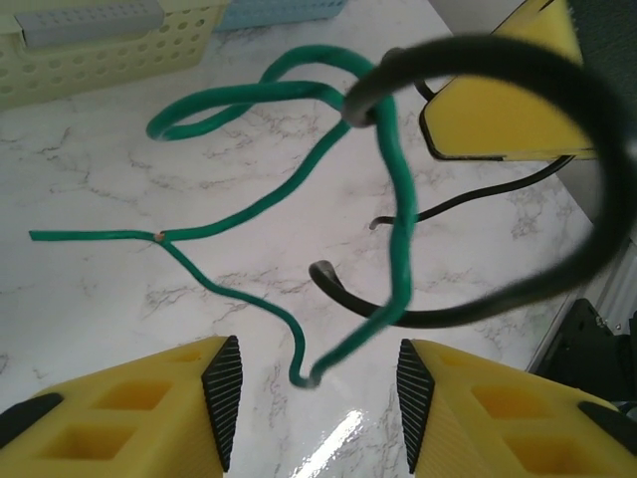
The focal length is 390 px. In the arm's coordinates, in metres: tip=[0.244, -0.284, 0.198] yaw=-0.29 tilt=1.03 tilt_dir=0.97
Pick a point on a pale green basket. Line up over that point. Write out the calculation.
Pale green basket: pixel (36, 75)
Spot straight below the gripper: (187, 394)
Error right in the picture ≈ -0.128 m
Error up in the picture ≈ 0.179 m
Picture right, in the arm's axes = (cos(yaw), sin(yaw)) = (cos(-0.29), sin(-0.29)) = (0.958, -0.286)
Picture up, in the arm's axes = (-sin(yaw), cos(yaw)) = (0.286, 0.958)
Move = error right × picture right + error up × picture up = -0.128 × (0.958, -0.286) + 0.179 × (0.286, 0.958) = (-0.071, 0.208) m
Goal = tip + move = (0.244, -0.284) + (-0.071, 0.208) = (0.173, -0.076) m
Distance to move = √((-0.071)² + 0.208²) = 0.220 m
Already lined up (within 0.02 m)? 0.220 ≥ 0.02, so no
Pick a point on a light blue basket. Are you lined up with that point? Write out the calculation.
Light blue basket: pixel (244, 14)
Spot straight below the gripper: (187, 394)
Error right in the picture ≈ -0.006 m, after correcting for the viewing angle (in raw pixels, the point is right of the landing spot)
Error up in the picture ≈ 0.323 m
Picture right, in the arm's axes = (cos(yaw), sin(yaw)) = (cos(-0.29), sin(-0.29)) = (0.958, -0.286)
Picture up, in the arm's axes = (-sin(yaw), cos(yaw)) = (0.286, 0.958)
Move = error right × picture right + error up × picture up = -0.006 × (0.958, -0.286) + 0.323 × (0.286, 0.958) = (0.087, 0.311) m
Goal = tip + move = (0.244, -0.284) + (0.087, 0.311) = (0.331, 0.027) m
Distance to move = √(0.087² + 0.311²) = 0.323 m
Lined up (within 0.02 m)? 0.323 ≥ 0.02, so no
